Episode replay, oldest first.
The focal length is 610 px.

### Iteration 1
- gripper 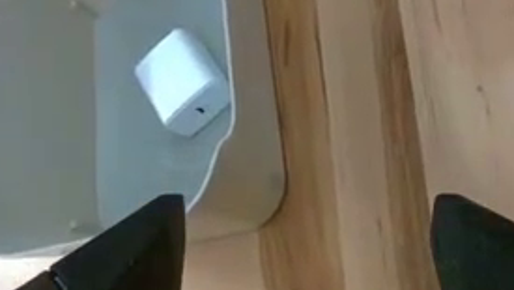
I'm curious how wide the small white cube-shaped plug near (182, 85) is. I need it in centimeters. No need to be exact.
4

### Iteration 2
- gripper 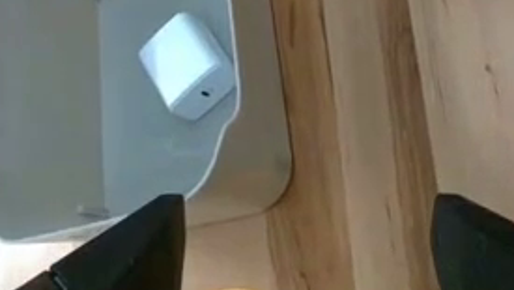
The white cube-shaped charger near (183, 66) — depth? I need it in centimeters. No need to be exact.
33

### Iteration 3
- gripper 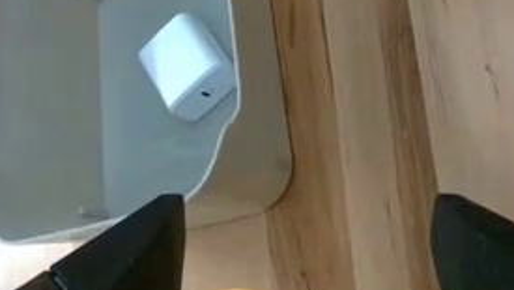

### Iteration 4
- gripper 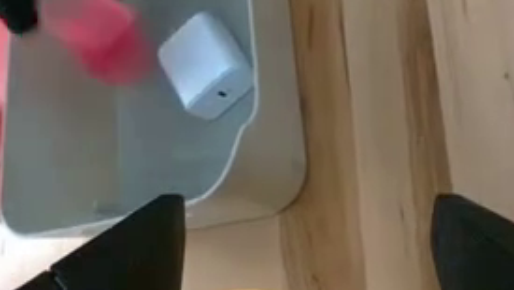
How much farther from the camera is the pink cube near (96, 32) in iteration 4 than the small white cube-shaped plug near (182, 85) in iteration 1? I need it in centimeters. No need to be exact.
6
